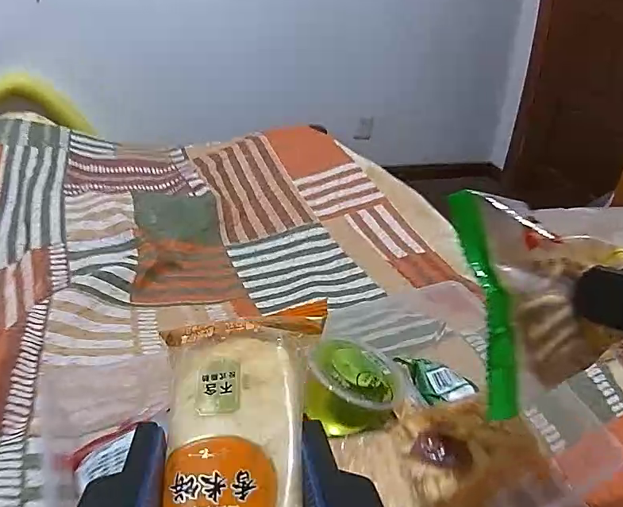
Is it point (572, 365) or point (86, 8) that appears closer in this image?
point (572, 365)

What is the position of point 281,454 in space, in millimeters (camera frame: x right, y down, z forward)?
(-6, 44, 101)

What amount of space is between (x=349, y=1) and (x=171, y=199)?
132.7 centimetres

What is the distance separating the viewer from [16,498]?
0.700 feet

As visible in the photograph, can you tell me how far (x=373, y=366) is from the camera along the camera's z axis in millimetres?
252

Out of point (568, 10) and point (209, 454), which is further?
point (568, 10)

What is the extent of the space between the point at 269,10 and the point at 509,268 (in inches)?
60.90

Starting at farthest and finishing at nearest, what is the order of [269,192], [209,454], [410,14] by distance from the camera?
[410,14] → [269,192] → [209,454]

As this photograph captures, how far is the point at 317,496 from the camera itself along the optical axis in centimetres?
8.5

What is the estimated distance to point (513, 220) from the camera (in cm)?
15.2

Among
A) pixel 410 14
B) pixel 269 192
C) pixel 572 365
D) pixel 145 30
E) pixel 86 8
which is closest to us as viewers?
pixel 572 365

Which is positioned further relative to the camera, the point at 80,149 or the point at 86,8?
the point at 86,8

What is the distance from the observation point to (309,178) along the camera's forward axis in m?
0.674

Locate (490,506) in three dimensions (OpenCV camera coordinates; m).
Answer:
(0.080, 0.102, 0.177)

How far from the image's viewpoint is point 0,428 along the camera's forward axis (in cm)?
25.1

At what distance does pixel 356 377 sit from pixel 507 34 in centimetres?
224.0

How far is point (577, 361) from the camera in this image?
0.482ft

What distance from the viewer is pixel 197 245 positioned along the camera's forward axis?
0.548m

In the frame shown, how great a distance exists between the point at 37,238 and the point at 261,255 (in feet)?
0.829

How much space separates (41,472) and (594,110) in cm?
216.1

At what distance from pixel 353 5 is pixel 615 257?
1693 mm

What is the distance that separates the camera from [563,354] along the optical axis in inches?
5.81

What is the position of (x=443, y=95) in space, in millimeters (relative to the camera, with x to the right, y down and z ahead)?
(585, -687, 1999)
